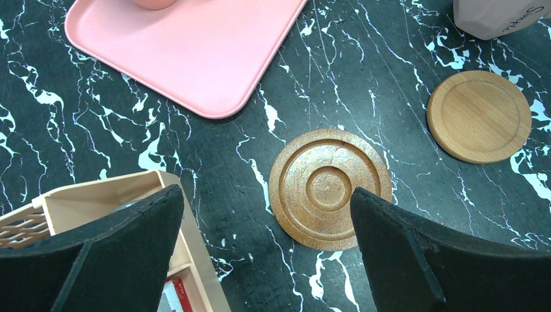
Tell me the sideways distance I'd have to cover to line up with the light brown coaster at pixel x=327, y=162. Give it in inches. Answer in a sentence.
To line the gripper up with the light brown coaster at pixel x=327, y=162, it needs to move 2.2 inches right.
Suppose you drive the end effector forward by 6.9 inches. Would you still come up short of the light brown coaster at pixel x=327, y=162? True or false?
False
